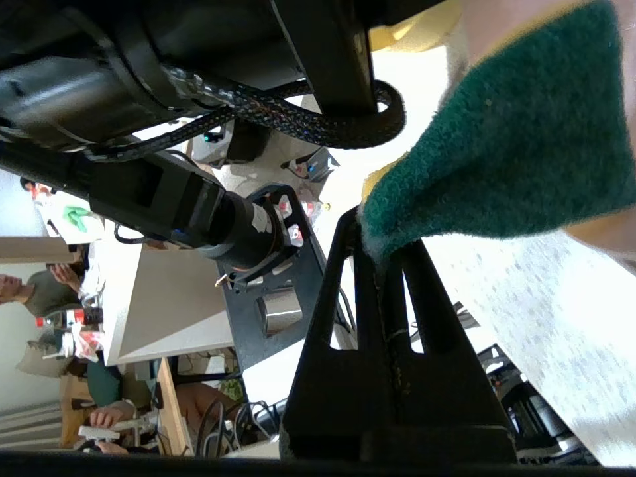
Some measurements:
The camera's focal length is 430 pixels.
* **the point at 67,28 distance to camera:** 0.141m
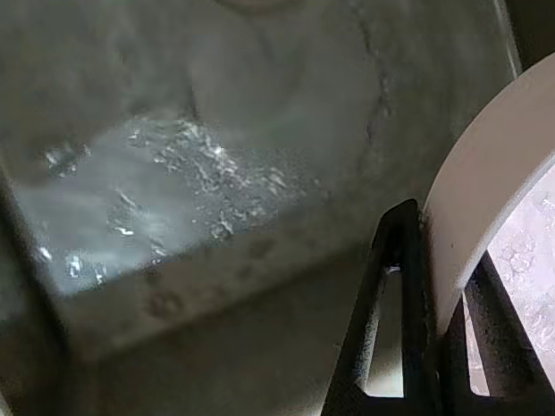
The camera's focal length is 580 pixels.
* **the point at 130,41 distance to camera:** 0.473m
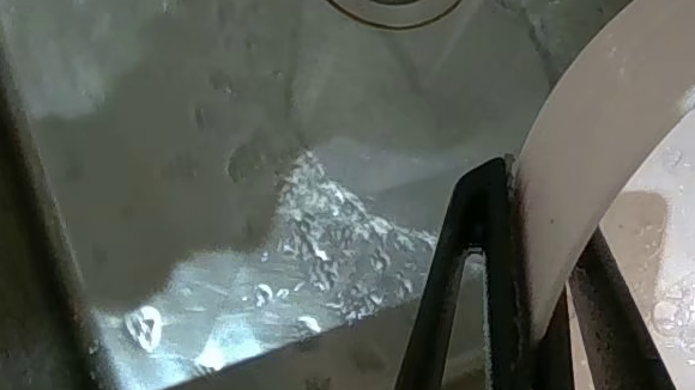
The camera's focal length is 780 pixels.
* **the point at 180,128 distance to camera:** 0.463m
